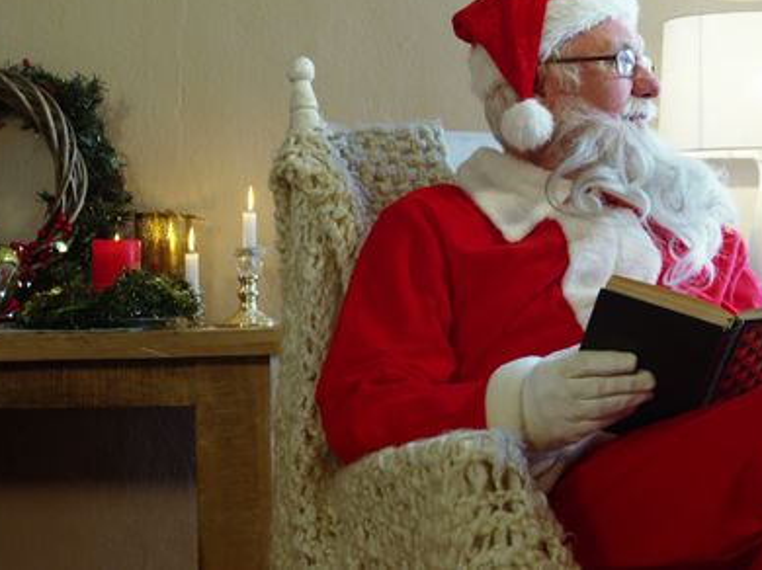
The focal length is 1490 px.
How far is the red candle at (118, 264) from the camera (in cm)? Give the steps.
Edge pixels: (100, 238), (100, 291)
Physical size: about 8.9 cm
Size in pixels = 291 - 238 = 53 px
Distance = focal length * physical size / size in pixels = 1490 * 8.9 / 53 = 250.2 cm
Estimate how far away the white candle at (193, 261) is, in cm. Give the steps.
Edge pixels: (192, 225), (195, 294)
Physical size: about 11.7 cm
Size in pixels = sqrt((195 - 192)^2 + (294 - 225)^2) = 69 px
Distance = focal length * physical size / size in pixels = 1490 * 11.7 / 69 = 252.7 cm
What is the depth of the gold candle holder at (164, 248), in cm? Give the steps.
Edge pixels: (169, 209), (169, 276)
Physical size: about 11.6 cm
Size in pixels = 276 - 209 = 67 px
Distance = focal length * physical size / size in pixels = 1490 * 11.6 / 67 = 258.0 cm
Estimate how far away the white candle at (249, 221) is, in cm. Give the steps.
Edge pixels: (249, 186), (251, 249)
Physical size: about 10.6 cm
Size in pixels = sqrt((251 - 249)^2 + (249 - 186)^2) = 63 px
Distance = focal length * physical size / size in pixels = 1490 * 10.6 / 63 = 250.7 cm
